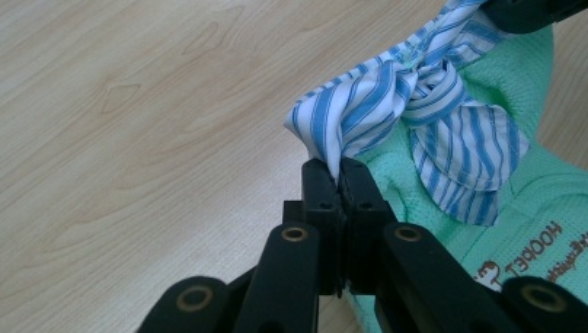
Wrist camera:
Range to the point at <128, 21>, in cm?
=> 23.1
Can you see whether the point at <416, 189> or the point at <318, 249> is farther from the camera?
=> point at <416, 189>
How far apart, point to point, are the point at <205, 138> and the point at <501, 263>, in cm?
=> 19.5
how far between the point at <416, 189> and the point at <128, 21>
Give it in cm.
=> 23.1
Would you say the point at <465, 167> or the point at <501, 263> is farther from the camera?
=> point at <501, 263>
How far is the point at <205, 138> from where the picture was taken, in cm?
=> 20.7
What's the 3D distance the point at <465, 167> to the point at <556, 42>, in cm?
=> 20.1
